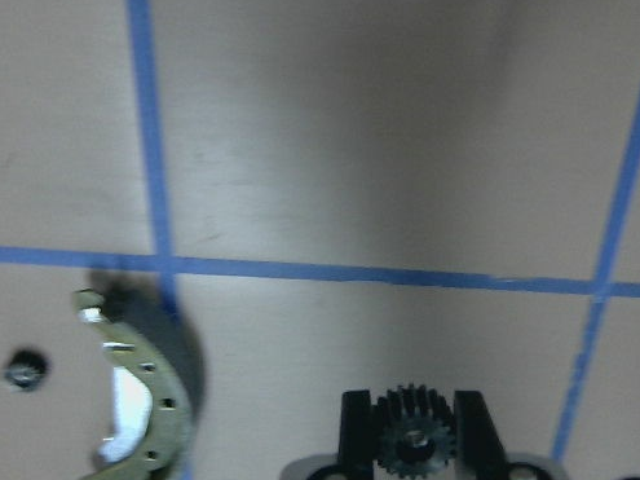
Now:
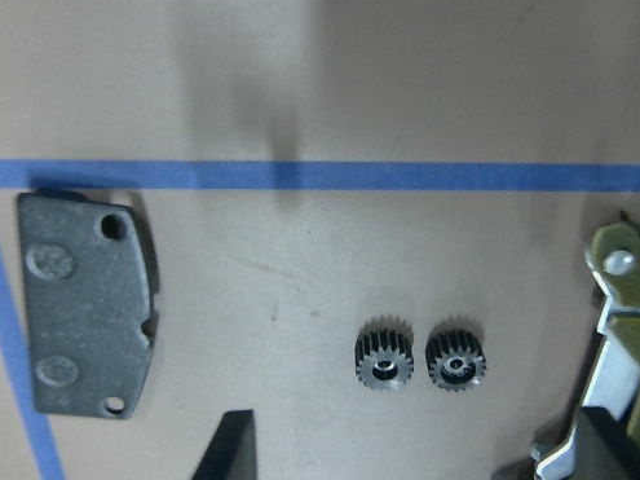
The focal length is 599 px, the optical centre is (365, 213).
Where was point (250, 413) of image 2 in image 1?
on the gripper
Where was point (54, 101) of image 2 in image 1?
out of view
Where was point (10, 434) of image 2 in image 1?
out of view
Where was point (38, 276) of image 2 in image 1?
out of view
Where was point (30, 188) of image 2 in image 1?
out of view
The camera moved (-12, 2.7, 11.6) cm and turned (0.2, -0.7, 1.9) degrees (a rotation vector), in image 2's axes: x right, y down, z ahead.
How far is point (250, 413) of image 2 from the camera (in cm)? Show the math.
Match in image 1: it moves with the camera, so can't triangulate
Depth by eye ≈ 14.4 cm
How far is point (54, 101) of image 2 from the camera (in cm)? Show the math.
Match in image 1: out of view, so can't triangulate
Depth by eye ≈ 18.0 cm
